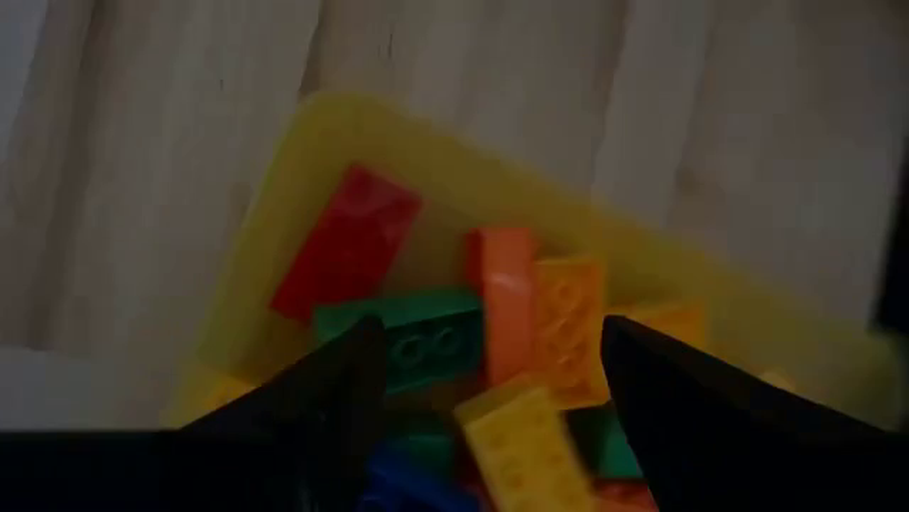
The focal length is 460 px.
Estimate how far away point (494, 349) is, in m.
0.175
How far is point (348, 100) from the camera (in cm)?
19.6
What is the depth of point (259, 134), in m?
0.188
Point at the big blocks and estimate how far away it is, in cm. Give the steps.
Pixel: (489, 349)
Opposite edges: (501, 228), (501, 383)
Apparent size = 383 - 228 = 155 px
True size ~ 5.9 cm
Depth = focal length * true size / apparent size = 460 * 5.9 / 155 = 17.5 cm
